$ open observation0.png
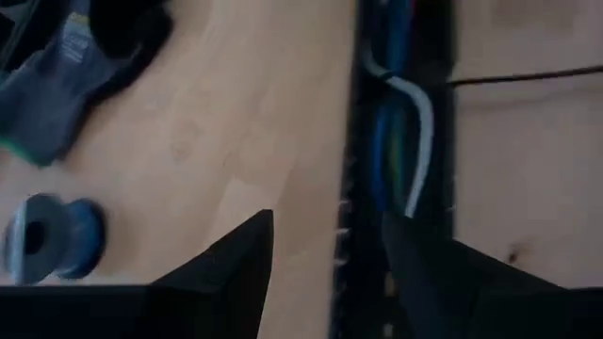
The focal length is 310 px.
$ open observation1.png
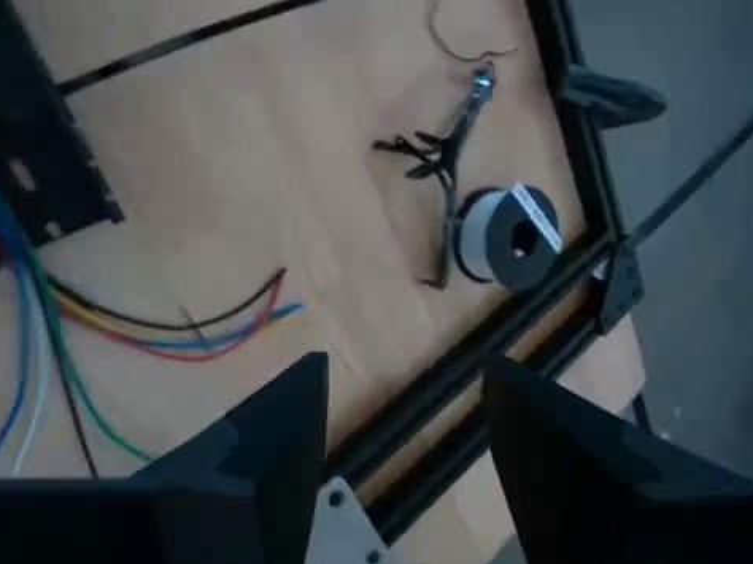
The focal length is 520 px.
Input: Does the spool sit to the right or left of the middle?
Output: right
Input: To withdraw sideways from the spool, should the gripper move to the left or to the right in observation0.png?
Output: right
